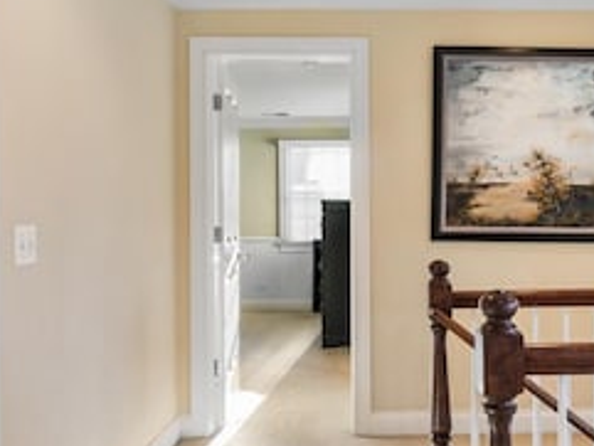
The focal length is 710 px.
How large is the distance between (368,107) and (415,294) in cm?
102

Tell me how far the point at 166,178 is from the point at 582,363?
275 cm

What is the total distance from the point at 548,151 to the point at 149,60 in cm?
206

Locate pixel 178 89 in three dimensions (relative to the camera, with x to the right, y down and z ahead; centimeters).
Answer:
(-60, -71, 381)

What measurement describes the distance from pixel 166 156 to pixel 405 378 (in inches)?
66.4

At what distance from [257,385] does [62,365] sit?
8.46 ft

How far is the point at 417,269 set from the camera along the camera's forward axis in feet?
12.1

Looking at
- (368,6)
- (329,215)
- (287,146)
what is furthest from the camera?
(287,146)

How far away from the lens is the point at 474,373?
2.06 metres

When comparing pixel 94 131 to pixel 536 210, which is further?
pixel 536 210

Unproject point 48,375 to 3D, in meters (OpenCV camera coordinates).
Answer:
(-0.75, 0.47, 2.28)

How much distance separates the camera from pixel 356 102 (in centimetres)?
370

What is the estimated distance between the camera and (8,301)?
2044mm

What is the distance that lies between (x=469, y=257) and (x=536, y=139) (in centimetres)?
72

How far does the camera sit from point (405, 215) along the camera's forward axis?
3.70 metres

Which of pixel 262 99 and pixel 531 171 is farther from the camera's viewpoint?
pixel 262 99

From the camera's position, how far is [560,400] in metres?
1.50

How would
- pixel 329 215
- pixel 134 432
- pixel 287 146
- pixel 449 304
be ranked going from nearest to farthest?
pixel 449 304, pixel 134 432, pixel 329 215, pixel 287 146

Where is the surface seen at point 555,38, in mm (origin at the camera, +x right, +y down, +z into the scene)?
(1385, -985, 3589)

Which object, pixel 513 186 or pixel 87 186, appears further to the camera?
pixel 513 186

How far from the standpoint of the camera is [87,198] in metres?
2.63

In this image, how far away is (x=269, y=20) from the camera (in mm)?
3746

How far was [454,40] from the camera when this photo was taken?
3.63 m
